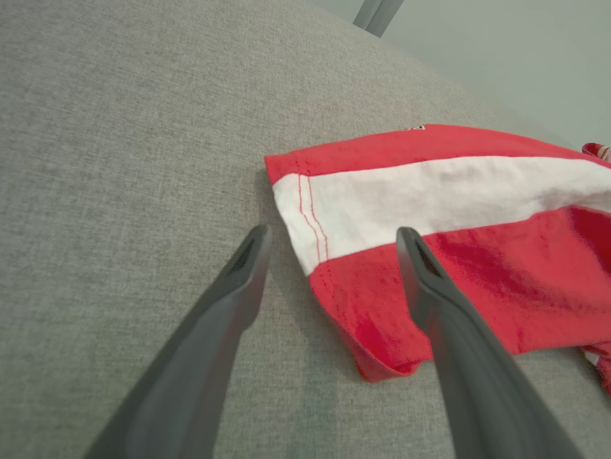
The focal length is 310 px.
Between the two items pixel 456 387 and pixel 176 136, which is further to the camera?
pixel 176 136

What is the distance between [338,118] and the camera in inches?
7.97

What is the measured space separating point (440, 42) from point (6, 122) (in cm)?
76.7

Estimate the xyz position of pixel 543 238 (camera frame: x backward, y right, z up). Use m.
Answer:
(-0.170, 0.137, -0.005)

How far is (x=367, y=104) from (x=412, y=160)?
97 millimetres

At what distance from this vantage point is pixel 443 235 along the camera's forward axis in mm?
156

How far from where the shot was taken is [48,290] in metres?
0.099

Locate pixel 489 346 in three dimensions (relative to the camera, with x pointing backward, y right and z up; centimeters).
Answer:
(-6.3, 3.9, -2.5)

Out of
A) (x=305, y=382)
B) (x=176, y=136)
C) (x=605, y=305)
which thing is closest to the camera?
(x=305, y=382)

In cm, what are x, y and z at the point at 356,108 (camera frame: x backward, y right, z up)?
(-21.8, 3.7, 8.7)

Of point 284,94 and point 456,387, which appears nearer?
point 456,387

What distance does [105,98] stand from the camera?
13.7 centimetres

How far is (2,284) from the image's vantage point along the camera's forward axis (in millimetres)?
95

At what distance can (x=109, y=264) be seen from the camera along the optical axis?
10.9 centimetres

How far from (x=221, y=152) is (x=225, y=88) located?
4.8cm

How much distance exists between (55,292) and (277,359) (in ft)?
0.253

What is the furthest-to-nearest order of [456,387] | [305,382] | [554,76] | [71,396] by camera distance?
[554,76] > [305,382] > [71,396] > [456,387]

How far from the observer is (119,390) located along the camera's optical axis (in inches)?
3.80

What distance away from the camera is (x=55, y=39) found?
5.57 inches

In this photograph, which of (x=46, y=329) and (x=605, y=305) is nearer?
(x=46, y=329)

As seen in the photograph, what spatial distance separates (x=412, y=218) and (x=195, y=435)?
0.414 ft

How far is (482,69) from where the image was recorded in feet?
2.284
